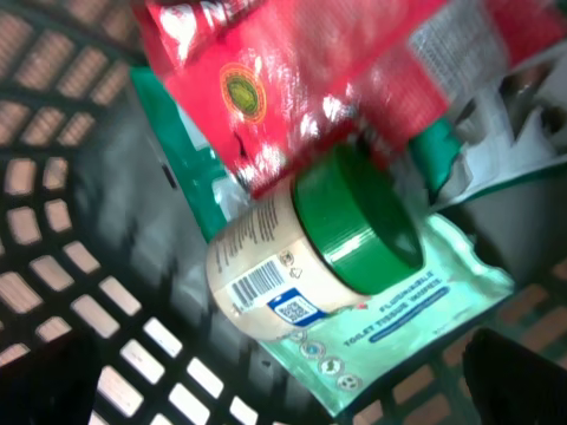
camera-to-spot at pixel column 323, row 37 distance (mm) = 180
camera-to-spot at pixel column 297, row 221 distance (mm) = 153
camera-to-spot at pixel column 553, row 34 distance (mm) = 173
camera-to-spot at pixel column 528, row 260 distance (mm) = 208
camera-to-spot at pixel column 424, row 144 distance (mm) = 197
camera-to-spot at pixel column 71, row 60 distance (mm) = 164
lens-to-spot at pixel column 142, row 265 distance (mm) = 244
